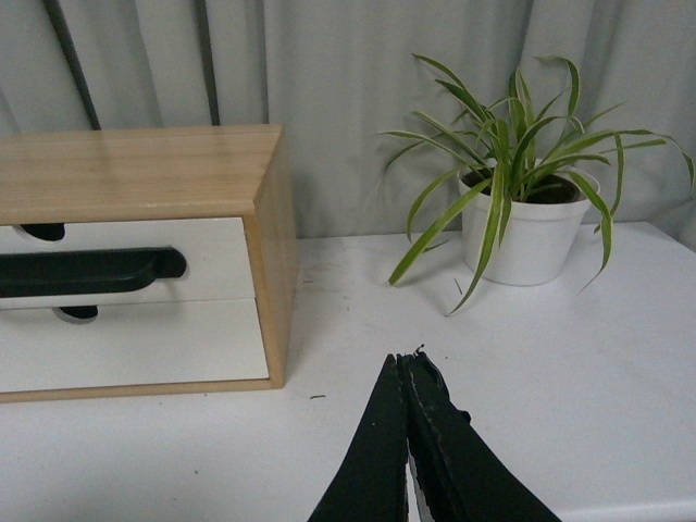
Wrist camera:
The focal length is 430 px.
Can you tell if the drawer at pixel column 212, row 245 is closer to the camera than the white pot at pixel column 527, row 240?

yes

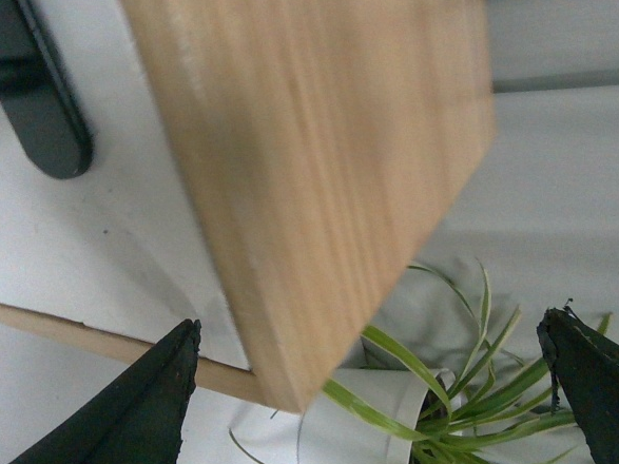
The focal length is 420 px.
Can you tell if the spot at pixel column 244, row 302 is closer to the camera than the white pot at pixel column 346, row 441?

yes

